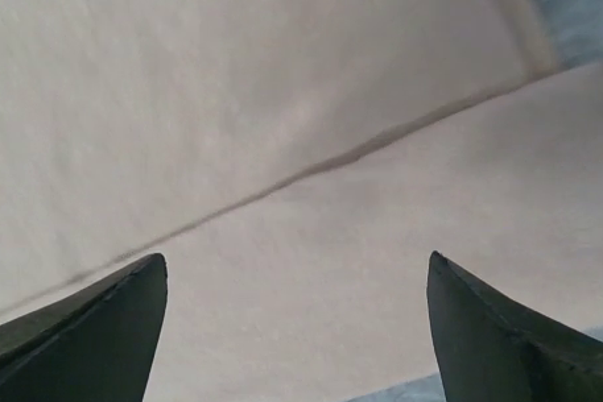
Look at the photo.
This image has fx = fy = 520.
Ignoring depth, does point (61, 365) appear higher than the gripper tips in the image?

No

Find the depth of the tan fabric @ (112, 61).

0.190 m

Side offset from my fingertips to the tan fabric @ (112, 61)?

Left: 0.069 m

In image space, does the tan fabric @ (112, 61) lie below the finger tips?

No

